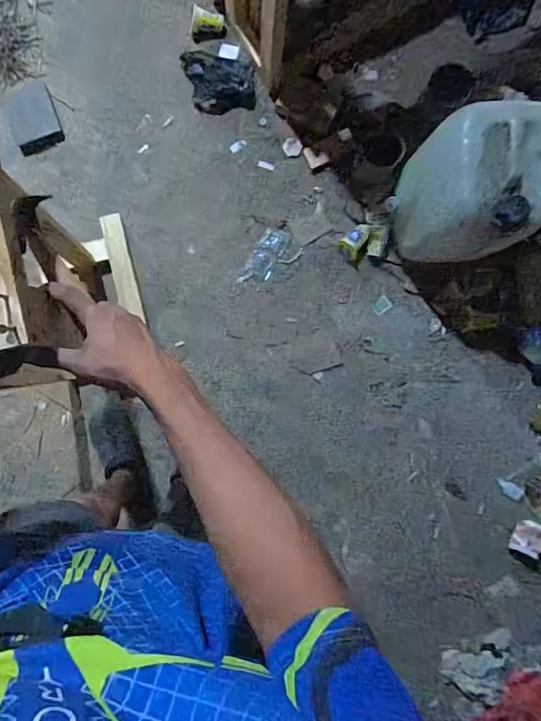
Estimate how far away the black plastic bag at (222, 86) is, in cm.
145.6
